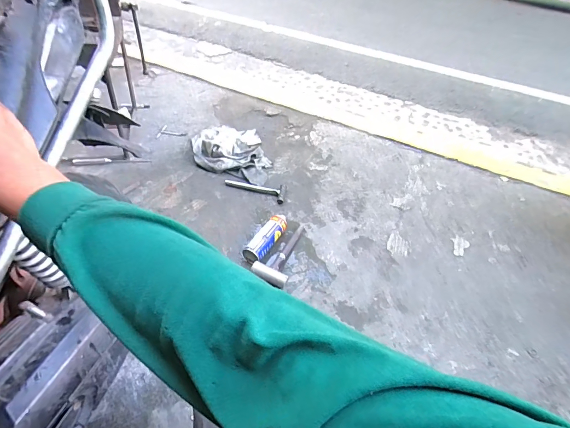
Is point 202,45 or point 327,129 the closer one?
point 327,129

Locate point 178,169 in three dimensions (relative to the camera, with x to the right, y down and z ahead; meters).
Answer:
(-0.455, -0.187, 1.427)

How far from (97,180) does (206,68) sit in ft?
6.204

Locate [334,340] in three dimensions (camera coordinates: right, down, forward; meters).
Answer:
(0.031, 0.080, 0.213)

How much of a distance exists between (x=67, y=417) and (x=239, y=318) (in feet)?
1.654

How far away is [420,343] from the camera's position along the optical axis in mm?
972

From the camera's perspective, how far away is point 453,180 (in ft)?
5.010

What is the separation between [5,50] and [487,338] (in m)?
1.240

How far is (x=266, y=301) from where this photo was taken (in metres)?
0.241

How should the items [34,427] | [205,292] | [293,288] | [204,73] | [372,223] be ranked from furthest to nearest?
[204,73], [372,223], [293,288], [34,427], [205,292]

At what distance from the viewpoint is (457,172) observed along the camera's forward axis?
156.7 centimetres

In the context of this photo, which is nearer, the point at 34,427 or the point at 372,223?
the point at 34,427

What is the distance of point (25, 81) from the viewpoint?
0.357 meters

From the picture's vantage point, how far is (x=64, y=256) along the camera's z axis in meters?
0.240

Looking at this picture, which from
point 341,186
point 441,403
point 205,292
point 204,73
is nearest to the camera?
point 441,403

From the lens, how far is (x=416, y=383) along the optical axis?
19.2 centimetres

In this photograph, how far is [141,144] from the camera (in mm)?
1519

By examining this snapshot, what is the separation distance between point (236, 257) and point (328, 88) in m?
1.550

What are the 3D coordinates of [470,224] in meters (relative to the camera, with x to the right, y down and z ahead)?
(0.737, 0.042, 1.331)

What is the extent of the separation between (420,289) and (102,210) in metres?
1.066

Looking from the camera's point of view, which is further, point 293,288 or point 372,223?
point 372,223

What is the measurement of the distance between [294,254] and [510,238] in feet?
2.781

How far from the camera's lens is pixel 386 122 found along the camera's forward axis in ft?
6.634
